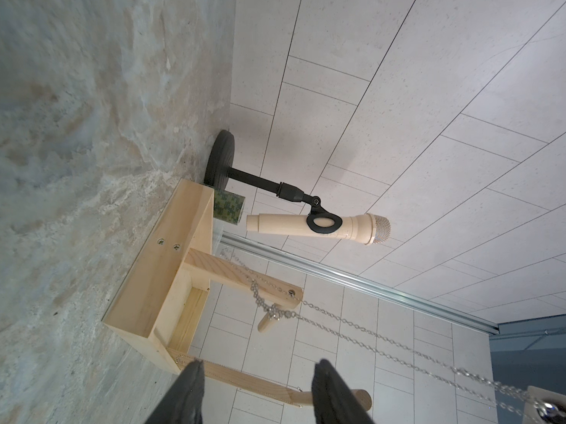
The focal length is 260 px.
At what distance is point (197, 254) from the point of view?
228 millimetres

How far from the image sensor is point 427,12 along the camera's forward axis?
321mm

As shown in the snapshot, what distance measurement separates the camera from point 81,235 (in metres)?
0.130

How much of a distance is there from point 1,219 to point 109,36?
0.287ft

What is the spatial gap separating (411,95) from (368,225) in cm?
18.3

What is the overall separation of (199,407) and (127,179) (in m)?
0.137

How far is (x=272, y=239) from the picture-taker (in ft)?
2.516

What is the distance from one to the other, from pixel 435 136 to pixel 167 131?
0.402 metres

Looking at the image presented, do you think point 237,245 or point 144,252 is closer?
point 144,252

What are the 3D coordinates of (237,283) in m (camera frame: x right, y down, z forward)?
(-0.043, 0.062, 0.228)

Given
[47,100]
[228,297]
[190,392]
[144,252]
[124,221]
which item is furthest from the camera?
[228,297]

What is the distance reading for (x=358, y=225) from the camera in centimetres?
41.5

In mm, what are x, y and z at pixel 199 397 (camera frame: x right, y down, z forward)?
(-28, 57, 79)

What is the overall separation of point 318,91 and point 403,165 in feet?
0.653

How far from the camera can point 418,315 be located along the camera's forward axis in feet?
2.945

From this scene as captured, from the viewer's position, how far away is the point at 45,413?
13.8 centimetres

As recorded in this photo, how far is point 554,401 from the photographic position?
224mm

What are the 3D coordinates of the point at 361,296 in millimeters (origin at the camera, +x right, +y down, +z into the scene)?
(252, 263, 862)

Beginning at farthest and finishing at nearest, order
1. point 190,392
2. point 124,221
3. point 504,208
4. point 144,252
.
point 504,208 → point 144,252 → point 124,221 → point 190,392

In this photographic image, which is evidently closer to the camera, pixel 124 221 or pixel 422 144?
pixel 124 221

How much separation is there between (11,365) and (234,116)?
419mm

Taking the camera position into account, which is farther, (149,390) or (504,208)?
(504,208)

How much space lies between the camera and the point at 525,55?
1.099ft
